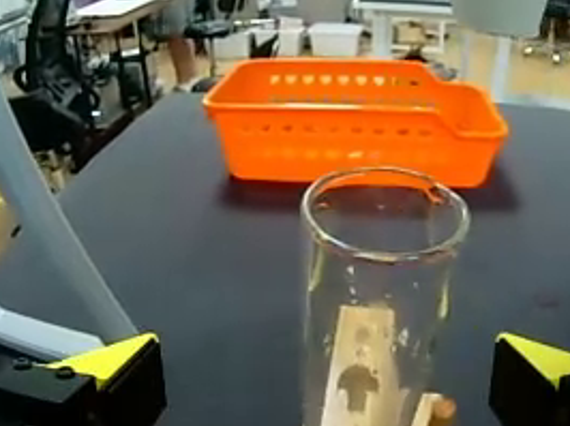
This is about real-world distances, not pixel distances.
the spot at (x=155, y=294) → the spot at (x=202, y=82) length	177.0 centimetres
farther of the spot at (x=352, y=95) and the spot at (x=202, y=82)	the spot at (x=202, y=82)
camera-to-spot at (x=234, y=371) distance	27.8 centimetres
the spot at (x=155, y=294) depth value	33.8 centimetres
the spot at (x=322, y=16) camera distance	349.7 centimetres
